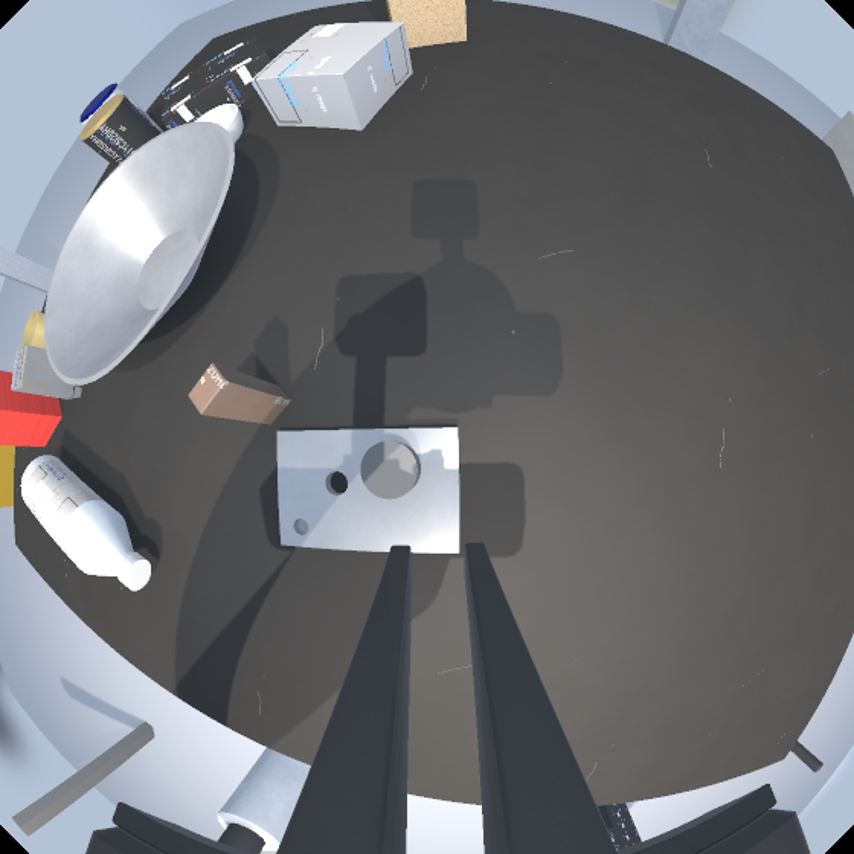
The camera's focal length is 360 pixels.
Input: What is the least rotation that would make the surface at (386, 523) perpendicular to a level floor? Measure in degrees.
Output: 90
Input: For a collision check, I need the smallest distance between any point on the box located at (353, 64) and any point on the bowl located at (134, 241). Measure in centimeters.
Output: 6
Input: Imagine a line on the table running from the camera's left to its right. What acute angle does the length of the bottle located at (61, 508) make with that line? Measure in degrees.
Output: 18
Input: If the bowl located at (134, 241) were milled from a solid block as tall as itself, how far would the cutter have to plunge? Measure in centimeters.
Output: 7
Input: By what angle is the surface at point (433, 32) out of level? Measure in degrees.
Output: 90
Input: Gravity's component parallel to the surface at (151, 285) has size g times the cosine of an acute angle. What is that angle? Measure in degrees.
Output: 90
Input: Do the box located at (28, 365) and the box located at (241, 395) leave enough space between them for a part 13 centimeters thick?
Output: yep
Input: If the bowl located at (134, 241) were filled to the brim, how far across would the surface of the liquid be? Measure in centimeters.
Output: 24
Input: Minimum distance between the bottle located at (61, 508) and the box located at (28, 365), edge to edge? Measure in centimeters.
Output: 6
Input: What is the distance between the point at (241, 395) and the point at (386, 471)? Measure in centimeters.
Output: 9
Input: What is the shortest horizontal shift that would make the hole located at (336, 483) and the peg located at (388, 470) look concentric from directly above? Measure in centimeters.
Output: 4
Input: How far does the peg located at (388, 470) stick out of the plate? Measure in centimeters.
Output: 2
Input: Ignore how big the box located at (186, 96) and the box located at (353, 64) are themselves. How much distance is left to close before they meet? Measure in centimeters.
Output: 6
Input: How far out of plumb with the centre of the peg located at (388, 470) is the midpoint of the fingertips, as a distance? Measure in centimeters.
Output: 4
